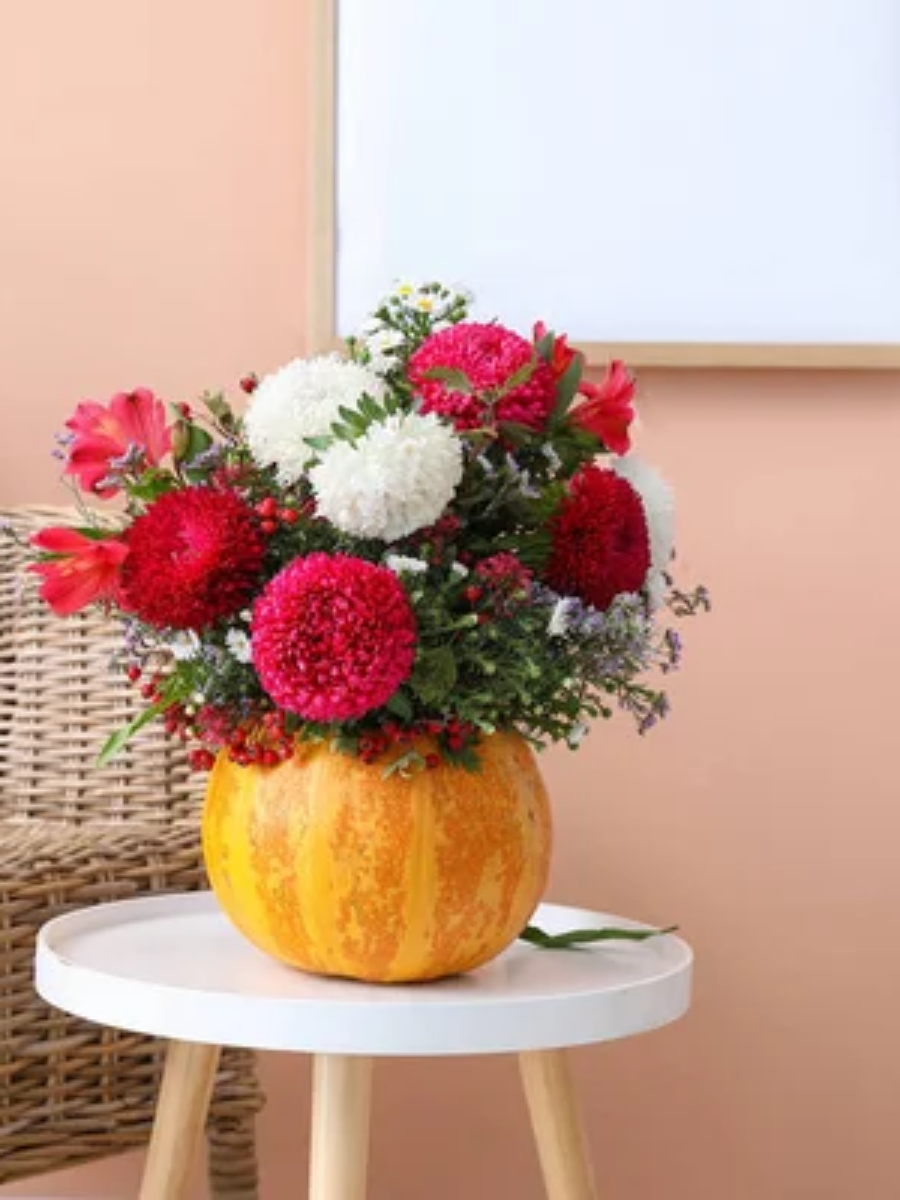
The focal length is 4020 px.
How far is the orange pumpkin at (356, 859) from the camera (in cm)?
236.0
